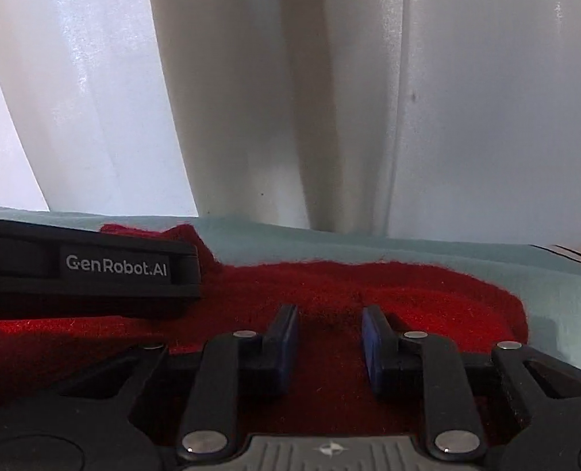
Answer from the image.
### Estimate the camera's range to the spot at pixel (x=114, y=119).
Somewhere near 40.2cm.

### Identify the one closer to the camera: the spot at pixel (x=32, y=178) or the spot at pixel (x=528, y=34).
Pretty sure it's the spot at pixel (x=528, y=34).

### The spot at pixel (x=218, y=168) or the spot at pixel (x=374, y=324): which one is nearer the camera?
The spot at pixel (x=374, y=324) is closer.

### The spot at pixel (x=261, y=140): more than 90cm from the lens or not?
No.

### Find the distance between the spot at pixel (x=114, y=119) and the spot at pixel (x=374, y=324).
roughly 38.4cm

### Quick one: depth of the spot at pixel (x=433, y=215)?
Approximately 35.2cm.

